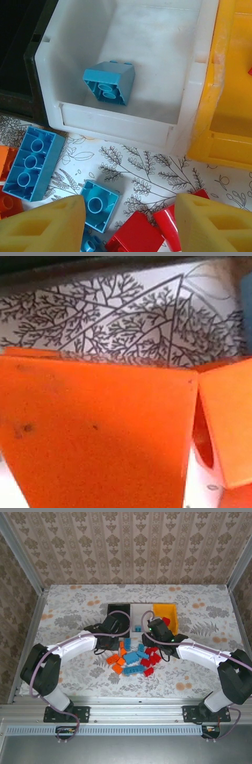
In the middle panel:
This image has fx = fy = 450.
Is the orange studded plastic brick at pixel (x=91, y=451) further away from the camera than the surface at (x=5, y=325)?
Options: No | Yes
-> No
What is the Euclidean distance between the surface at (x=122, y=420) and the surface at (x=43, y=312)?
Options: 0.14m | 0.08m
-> 0.08m
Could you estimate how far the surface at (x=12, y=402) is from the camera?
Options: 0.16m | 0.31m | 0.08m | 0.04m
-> 0.08m
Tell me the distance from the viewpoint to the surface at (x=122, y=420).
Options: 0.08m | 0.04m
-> 0.08m
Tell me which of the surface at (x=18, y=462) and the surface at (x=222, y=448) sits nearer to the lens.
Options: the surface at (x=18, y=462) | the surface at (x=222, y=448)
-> the surface at (x=18, y=462)
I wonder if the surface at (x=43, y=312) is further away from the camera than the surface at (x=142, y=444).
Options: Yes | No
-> Yes
